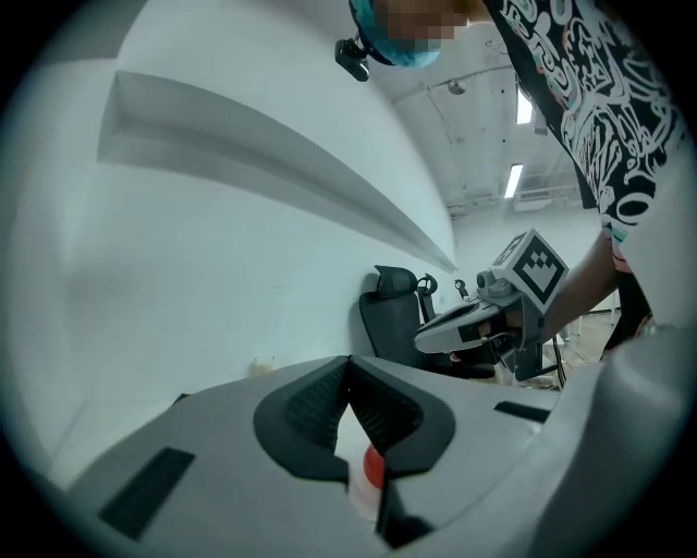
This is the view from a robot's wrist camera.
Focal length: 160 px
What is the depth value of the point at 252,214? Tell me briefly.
I'd say 0.48 m.
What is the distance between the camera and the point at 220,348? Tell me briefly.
Around 0.35 m.
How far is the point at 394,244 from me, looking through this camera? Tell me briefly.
It's about 1.37 m away.
